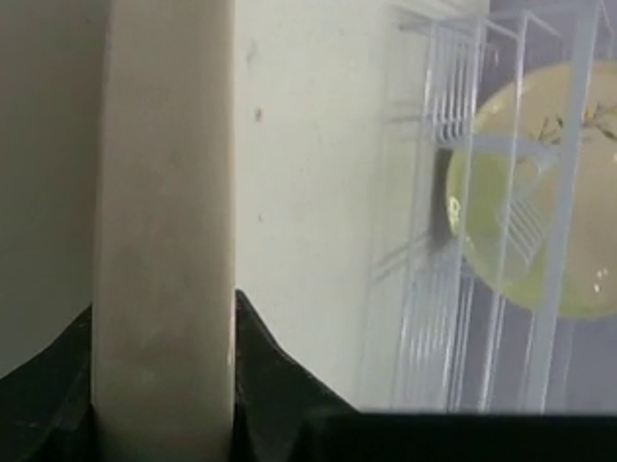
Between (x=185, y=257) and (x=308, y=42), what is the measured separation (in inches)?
11.81

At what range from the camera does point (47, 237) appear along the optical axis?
0.21 metres

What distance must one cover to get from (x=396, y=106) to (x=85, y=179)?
33.4 centimetres

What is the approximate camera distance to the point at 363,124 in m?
0.46

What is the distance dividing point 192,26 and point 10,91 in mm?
118

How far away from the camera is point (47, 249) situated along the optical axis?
8.18 inches

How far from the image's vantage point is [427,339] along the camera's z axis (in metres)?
0.73

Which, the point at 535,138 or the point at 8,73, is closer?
the point at 8,73

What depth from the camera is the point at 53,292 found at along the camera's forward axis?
213 mm

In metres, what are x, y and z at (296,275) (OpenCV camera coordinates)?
(-0.007, 0.022, 0.395)

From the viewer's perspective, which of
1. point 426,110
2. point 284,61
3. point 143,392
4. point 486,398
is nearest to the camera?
point 143,392

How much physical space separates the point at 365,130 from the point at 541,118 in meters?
0.23

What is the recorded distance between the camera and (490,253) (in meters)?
0.66

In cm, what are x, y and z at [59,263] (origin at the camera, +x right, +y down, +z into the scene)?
(-7.2, 0.9, 21.4)

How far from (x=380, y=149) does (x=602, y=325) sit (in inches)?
18.63

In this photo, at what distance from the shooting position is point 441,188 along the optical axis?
2.246 ft

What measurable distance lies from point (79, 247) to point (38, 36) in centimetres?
6.3

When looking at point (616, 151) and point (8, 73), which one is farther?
point (616, 151)

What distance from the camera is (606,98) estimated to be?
643 mm

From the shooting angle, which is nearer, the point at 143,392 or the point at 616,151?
the point at 143,392

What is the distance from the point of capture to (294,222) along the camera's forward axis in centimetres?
38.1

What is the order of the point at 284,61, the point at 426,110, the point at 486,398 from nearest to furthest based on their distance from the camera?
the point at 284,61 → the point at 426,110 → the point at 486,398

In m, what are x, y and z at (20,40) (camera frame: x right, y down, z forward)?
(-0.073, -0.049, 0.186)
